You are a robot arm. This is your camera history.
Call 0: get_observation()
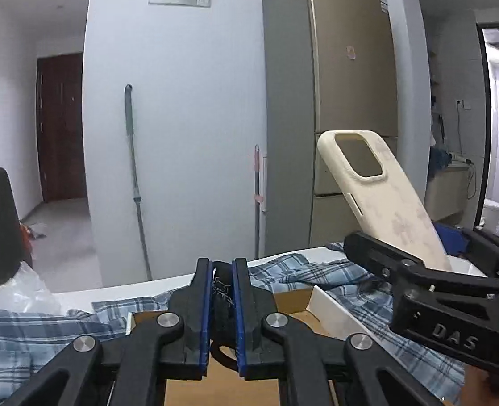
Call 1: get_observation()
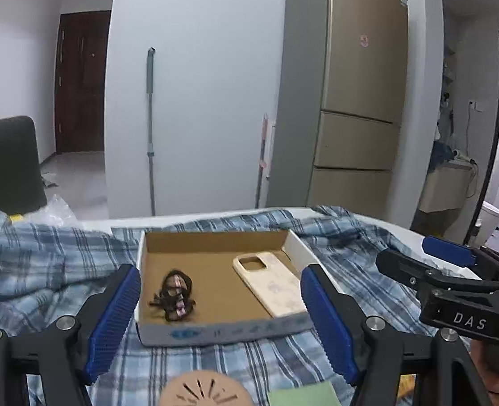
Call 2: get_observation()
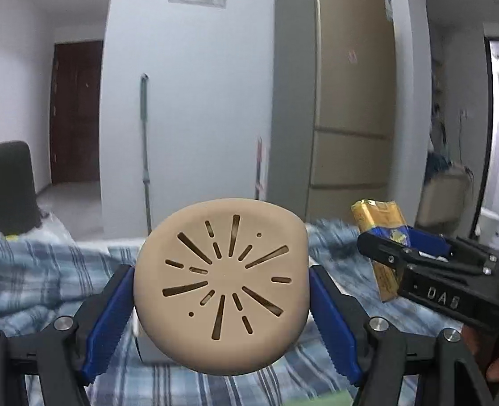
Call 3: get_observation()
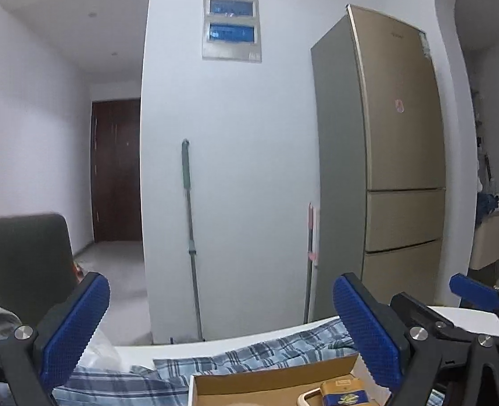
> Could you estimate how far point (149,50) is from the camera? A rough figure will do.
1.2 m or so.
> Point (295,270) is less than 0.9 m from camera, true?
no
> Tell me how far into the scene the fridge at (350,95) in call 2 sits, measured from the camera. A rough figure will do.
Maybe 1.1 m.
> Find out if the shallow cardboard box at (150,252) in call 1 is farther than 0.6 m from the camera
no
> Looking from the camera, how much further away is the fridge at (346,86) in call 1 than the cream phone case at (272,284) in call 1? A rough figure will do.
Estimated 0.7 m.
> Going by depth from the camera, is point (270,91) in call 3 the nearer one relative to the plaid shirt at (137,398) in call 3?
no
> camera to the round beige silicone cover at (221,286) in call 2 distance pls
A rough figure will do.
Maybe 0.1 m.
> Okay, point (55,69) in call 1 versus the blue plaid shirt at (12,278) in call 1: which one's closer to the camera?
The blue plaid shirt at (12,278) in call 1, I think.
